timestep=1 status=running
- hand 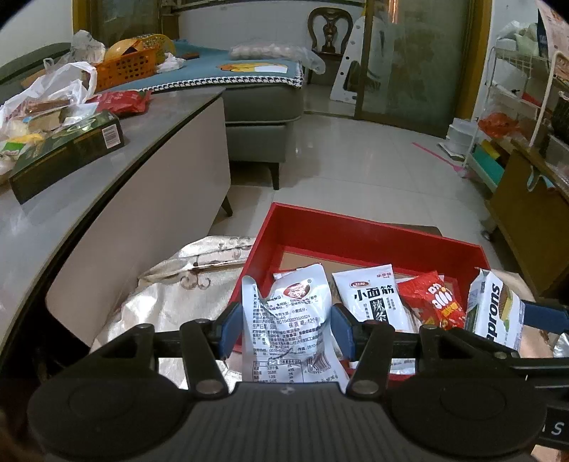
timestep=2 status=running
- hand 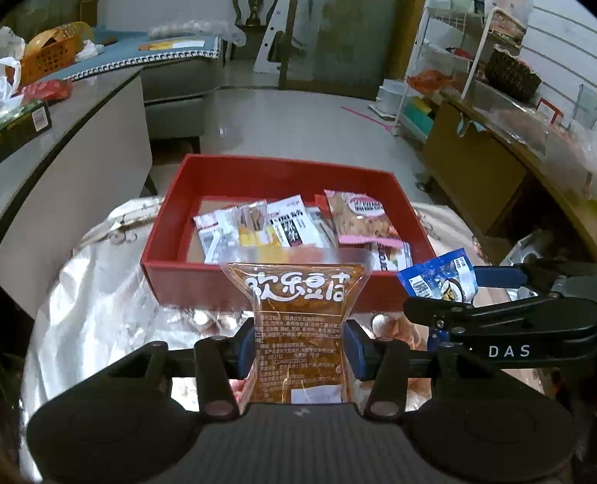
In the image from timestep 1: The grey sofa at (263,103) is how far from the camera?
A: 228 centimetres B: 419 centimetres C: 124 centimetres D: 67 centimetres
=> D
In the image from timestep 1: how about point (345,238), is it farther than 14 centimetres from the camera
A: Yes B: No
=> A
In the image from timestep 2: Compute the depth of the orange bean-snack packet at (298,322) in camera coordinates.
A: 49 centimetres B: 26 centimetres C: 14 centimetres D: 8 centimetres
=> C
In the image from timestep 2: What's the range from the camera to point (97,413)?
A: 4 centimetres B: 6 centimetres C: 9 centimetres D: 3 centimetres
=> A
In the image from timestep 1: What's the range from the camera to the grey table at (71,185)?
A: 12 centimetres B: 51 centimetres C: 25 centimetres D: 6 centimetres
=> C
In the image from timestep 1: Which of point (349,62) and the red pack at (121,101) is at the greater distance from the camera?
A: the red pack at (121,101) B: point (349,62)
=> B
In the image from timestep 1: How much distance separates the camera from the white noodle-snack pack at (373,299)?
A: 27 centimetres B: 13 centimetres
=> A
